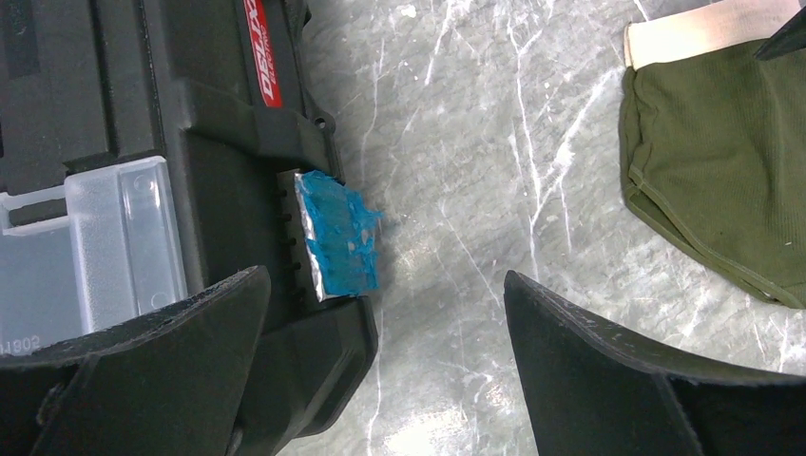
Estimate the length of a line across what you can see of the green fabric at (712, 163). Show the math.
Physical span ≈ 17.1 cm
Edge pixels: (712, 52), (712, 269)
Span in pixels = 269 - 52 = 217 px
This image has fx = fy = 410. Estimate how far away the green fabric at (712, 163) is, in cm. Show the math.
Distance from the camera = focal length · physical span / span in pixels = 410 · 17.1 / 217 = 32.3 cm
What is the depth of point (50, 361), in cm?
6.3
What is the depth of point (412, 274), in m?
0.34
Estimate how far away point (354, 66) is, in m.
0.36
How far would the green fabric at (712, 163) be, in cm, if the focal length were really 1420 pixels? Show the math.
Distance from the camera = focal length · physical span / span in pixels = 1420 · 17.1 / 217 = 111.9 cm
